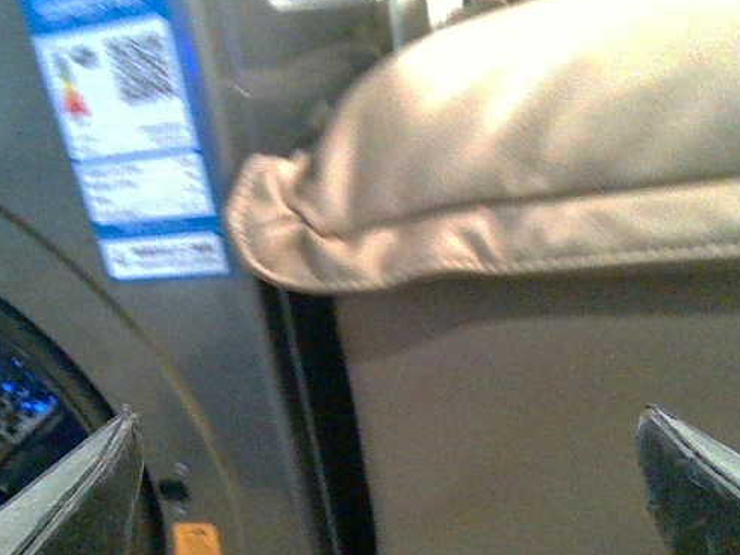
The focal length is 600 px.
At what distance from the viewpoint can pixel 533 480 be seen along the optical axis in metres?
0.32

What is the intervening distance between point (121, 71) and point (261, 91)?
6.4 centimetres

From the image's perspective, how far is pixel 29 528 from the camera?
0.07m

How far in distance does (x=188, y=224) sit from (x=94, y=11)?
0.10m

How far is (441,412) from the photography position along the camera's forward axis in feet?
1.04

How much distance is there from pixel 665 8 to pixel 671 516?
213 millimetres

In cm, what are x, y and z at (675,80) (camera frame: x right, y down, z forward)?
(11.1, -7.1, 22.7)

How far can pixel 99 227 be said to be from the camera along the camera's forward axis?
0.923 ft

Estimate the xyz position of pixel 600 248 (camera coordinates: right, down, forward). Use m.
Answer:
(0.085, -0.011, 0.232)

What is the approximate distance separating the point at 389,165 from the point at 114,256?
14.2 cm

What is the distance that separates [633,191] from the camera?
9.09 inches

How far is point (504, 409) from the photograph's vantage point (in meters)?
0.30

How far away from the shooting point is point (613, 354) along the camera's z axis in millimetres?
276

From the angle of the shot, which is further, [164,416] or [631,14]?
[164,416]

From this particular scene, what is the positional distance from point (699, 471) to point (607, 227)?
0.530 ft

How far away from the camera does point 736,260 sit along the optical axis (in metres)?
0.22

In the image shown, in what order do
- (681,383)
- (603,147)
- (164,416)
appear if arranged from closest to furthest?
(603,147) < (681,383) < (164,416)

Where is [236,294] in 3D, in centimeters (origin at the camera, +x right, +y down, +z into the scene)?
(-6.4, 0.8, 28.5)

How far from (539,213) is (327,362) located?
0.507 ft

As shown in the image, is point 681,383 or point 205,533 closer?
point 681,383

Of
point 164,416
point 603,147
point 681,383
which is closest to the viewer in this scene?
point 603,147

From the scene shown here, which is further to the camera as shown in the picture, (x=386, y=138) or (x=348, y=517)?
(x=348, y=517)

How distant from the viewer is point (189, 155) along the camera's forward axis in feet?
0.84
